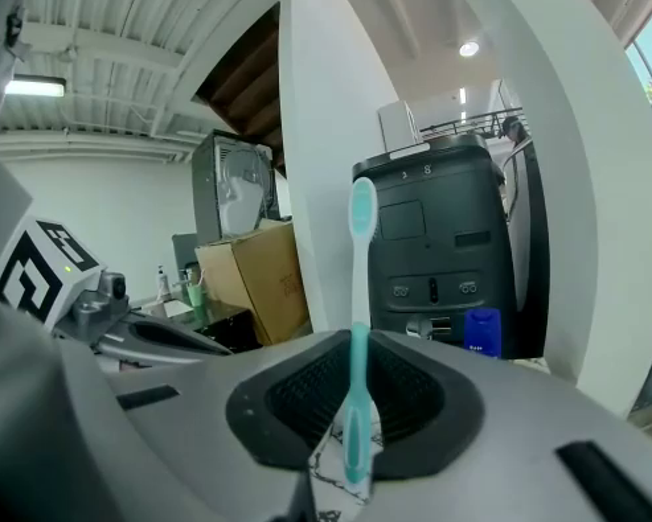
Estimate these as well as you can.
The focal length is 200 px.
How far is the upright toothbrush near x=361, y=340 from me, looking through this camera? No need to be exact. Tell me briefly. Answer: Close to 0.1 m.
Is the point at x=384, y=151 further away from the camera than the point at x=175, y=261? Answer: Nope
